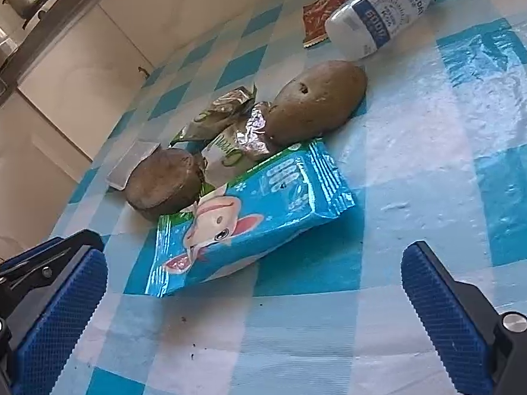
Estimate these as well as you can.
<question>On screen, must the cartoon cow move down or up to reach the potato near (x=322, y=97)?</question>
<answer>up</answer>
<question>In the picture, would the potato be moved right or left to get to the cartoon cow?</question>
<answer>left</answer>
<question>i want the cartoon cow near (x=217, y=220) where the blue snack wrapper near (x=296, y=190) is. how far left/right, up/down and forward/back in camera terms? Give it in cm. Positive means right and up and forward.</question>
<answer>(4.3, 1.9, -1.9)</answer>
